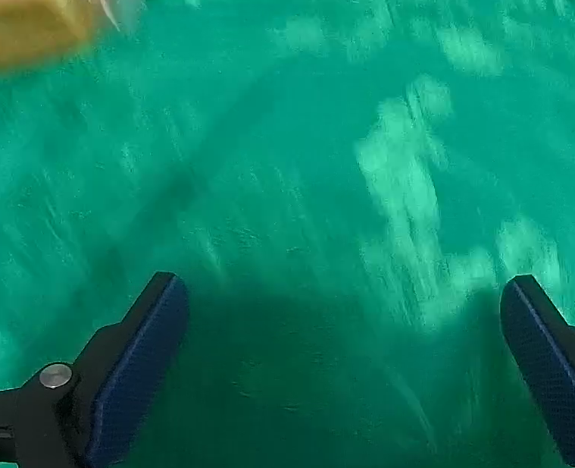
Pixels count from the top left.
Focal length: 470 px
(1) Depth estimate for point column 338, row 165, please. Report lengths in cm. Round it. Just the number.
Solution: 15
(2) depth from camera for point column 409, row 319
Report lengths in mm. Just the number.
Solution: 127
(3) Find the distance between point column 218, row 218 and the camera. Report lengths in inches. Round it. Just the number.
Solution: 6
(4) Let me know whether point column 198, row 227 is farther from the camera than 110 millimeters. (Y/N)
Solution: Y
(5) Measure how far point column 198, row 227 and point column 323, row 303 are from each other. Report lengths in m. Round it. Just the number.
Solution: 0.05
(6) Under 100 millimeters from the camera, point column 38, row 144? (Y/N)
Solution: N
